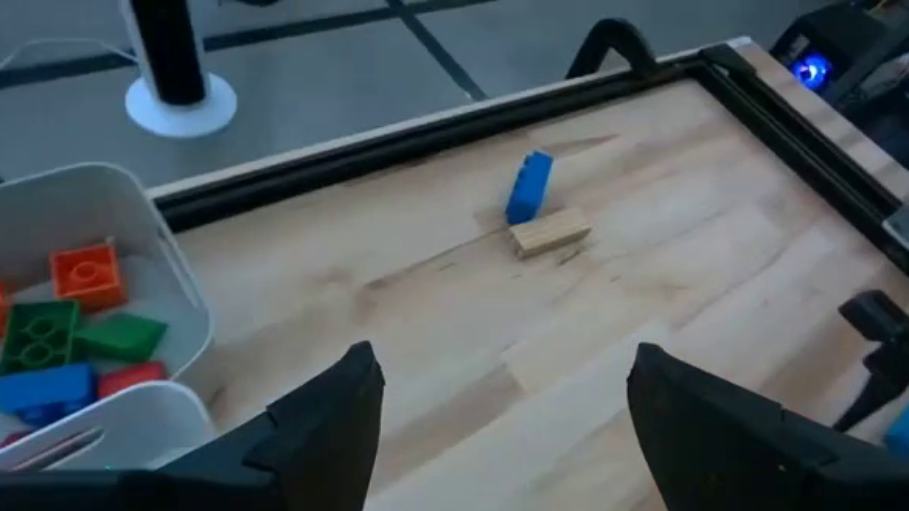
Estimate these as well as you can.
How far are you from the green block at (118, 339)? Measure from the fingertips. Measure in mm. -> approx. 270 mm
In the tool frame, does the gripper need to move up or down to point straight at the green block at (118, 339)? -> down
